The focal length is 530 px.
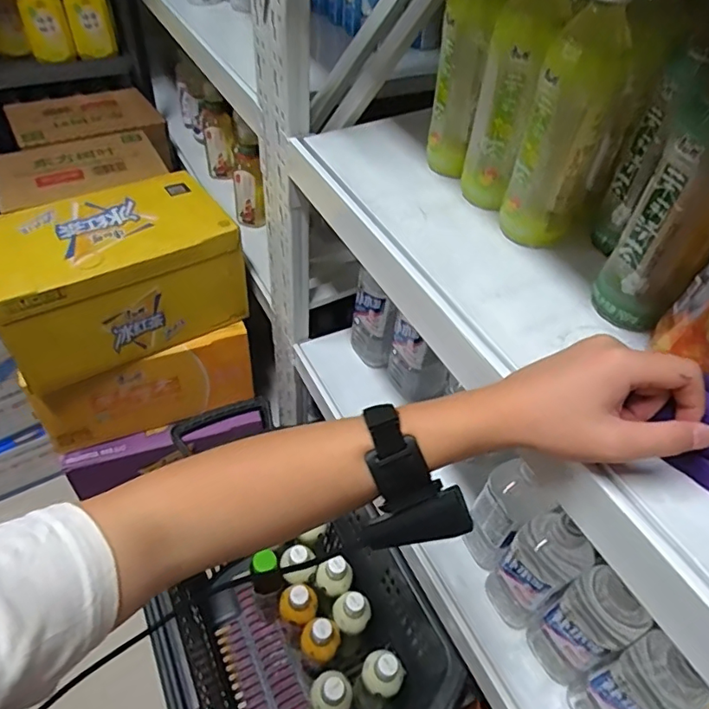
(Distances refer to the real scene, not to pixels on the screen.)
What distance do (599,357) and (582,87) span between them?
0.715 feet

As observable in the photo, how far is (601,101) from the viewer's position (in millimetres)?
412

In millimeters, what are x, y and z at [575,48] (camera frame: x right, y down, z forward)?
(163, -225, 392)

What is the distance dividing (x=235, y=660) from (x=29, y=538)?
87.1 cm

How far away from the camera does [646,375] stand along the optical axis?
0.315 meters

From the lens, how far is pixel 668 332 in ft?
1.308

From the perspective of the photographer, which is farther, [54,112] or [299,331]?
[54,112]

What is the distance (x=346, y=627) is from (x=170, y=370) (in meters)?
0.561

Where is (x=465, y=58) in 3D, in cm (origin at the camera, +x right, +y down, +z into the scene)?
(10.6, -28.3, 50.7)

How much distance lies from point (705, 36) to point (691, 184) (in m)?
0.172

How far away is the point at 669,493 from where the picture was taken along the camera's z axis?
1.136 feet

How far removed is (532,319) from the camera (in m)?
0.452

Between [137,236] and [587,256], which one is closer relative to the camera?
[587,256]

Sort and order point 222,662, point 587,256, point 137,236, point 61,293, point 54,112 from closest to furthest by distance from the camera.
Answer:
1. point 587,256
2. point 61,293
3. point 137,236
4. point 222,662
5. point 54,112

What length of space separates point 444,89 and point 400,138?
13.1 cm

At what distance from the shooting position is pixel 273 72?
628mm

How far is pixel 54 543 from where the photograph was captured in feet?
0.923

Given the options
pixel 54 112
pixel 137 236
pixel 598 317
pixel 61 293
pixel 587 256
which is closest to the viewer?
pixel 598 317

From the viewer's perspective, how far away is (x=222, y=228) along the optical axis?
91.1cm

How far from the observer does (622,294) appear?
42.3 cm

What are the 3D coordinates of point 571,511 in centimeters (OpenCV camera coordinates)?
(14.8, 10.7, 36.9)

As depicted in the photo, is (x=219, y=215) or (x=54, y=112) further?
(x=54, y=112)

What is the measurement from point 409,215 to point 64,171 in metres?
0.864
